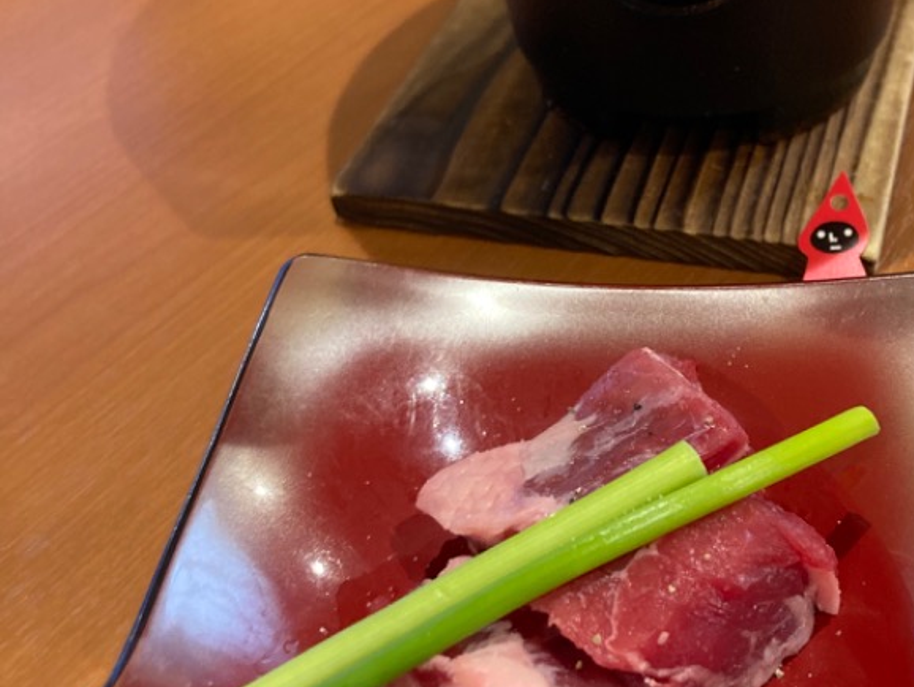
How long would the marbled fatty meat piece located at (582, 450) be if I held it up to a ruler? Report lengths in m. 0.05
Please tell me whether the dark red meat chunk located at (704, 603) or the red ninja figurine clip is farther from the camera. red ninja figurine clip
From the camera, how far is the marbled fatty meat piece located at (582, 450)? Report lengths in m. 0.33
